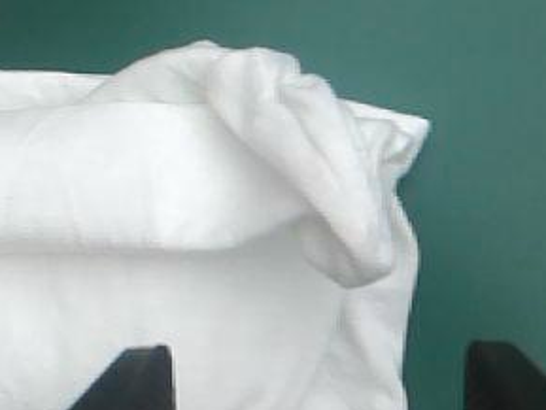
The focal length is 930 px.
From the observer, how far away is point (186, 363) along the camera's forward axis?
0.271 metres

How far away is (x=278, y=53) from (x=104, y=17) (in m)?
0.060

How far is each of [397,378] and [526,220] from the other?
6.0 centimetres

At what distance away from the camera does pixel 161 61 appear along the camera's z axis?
27.7cm

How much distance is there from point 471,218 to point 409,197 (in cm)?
1.9

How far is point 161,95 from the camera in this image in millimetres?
275

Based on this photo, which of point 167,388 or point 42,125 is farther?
point 42,125

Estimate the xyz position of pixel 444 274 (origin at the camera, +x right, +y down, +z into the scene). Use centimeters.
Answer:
(5.1, 2.1, 27.4)

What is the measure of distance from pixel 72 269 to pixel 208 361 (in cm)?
4.9

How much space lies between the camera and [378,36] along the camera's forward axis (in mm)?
277

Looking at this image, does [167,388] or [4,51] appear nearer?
[167,388]

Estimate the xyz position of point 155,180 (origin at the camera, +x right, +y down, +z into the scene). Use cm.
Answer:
(-3.4, -0.7, 27.3)

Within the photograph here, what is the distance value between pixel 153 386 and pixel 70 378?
17.0cm

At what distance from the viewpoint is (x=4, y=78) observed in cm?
28.7

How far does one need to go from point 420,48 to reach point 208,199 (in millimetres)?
78

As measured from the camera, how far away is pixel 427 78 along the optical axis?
0.904ft

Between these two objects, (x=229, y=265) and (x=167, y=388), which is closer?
(x=167, y=388)

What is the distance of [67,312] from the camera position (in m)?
0.276

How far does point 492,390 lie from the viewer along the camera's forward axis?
10.3 centimetres

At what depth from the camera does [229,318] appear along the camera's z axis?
0.886 ft

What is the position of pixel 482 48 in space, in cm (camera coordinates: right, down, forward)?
(6.2, -4.7, 27.4)
